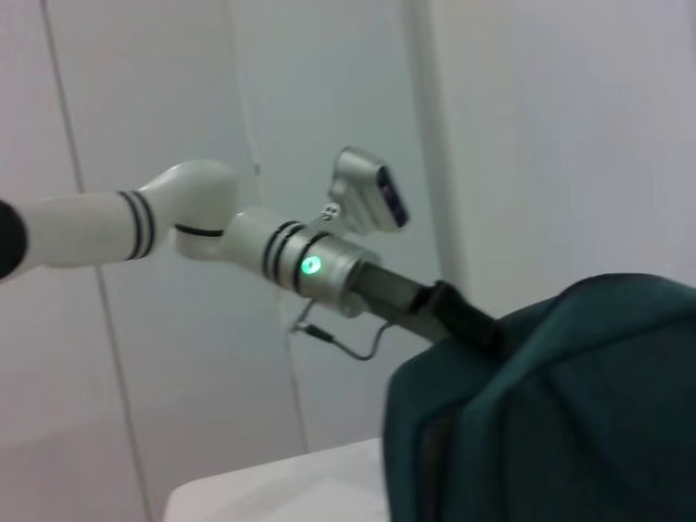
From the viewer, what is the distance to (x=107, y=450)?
5.036 feet

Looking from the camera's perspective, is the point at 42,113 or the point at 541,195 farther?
the point at 42,113

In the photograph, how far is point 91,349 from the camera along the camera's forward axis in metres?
1.50

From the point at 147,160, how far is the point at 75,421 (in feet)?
2.03

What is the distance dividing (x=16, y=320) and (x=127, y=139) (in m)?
0.47

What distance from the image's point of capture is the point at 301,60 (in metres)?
1.41

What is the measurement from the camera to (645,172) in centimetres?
72.3

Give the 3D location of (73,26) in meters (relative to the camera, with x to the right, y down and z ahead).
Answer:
(-0.598, -0.503, 1.412)

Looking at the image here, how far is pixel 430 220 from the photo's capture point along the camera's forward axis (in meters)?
1.42

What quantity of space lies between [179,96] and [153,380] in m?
0.64

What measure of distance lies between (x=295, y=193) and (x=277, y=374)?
428 millimetres

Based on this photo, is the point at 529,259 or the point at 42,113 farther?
the point at 42,113

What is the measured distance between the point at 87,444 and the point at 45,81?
2.674ft

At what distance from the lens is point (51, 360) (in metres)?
1.50

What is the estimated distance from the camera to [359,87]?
1402 mm

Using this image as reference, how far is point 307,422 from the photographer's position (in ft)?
5.12

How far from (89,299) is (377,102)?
773mm

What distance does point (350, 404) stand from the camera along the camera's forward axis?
1.55 m

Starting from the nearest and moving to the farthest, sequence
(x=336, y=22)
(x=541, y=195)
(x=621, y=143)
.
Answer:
1. (x=621, y=143)
2. (x=541, y=195)
3. (x=336, y=22)

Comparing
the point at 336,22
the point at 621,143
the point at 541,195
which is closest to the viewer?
the point at 621,143

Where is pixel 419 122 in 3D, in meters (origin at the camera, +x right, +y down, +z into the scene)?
(0.137, -0.301, 1.407)

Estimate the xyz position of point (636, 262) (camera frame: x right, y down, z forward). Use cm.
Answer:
(32.5, -0.1, 76.6)

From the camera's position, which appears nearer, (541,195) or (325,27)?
(541,195)
